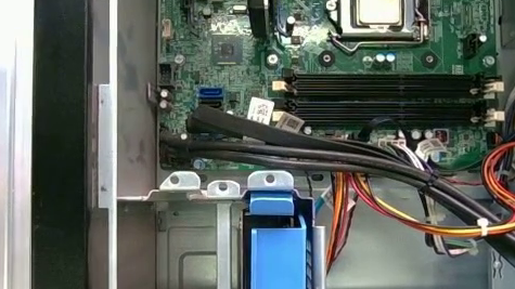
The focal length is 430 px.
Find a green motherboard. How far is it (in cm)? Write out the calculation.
Location: (210, 49)
Edge pixels: (161, 29), (494, 29)
Span in the image = 494 - 161 = 333 px
True span ≈ 24.3 cm
Distance = focal length * true span / span in the image = 430 * 24.3 / 333 = 31.4 cm
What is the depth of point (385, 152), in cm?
25.0
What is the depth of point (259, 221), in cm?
16.5
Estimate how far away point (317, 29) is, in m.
0.308
